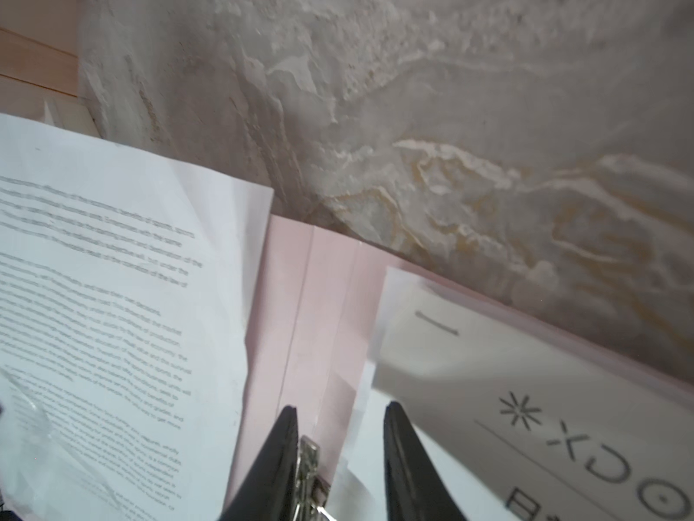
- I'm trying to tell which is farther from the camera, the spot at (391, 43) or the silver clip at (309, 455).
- The silver clip at (309, 455)
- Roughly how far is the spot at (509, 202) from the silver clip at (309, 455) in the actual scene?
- Approx. 12.4 cm
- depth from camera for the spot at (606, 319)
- Approx. 7.5 cm
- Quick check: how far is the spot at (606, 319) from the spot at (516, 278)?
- Approx. 2.1 cm
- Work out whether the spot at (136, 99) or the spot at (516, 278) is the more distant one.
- The spot at (136, 99)
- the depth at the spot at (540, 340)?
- Approx. 7.7 cm
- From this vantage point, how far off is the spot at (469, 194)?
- Approx. 9.2 cm
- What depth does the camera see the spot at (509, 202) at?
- Approx. 8.5 cm
